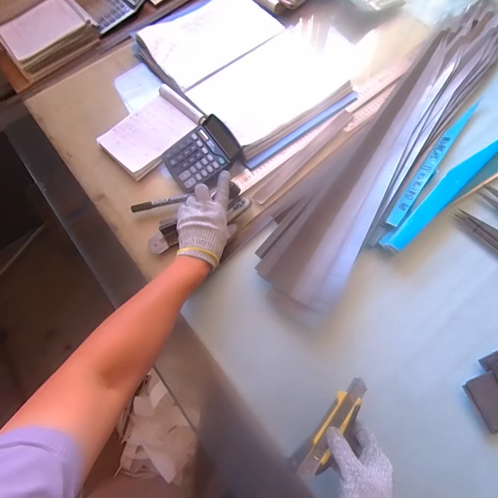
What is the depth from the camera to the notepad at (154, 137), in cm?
66.2
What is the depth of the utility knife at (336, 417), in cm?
41.1
